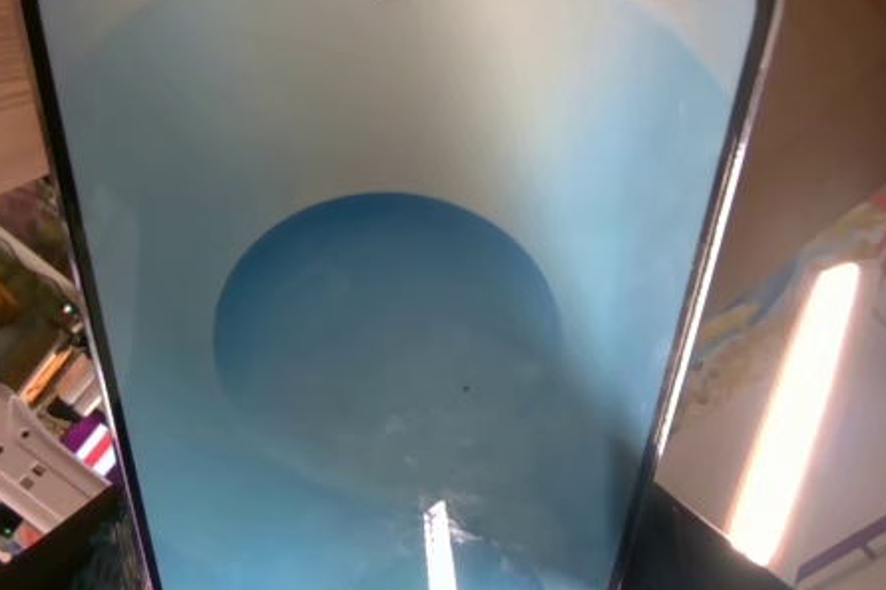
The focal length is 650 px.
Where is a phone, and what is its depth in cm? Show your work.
Position in the image: (397, 126)
Edges: (79, 284), (702, 282)
Size in pixels = sqrt((702 - 79)^2 + (284 - 282)^2) = 623 px
Actual size: about 7.5 cm
Distance = focal length * actual size / size in pixels = 650 * 7.5 / 623 = 7.8 cm
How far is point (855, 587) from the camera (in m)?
1.931
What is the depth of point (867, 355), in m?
2.110
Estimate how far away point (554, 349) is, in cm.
8.1
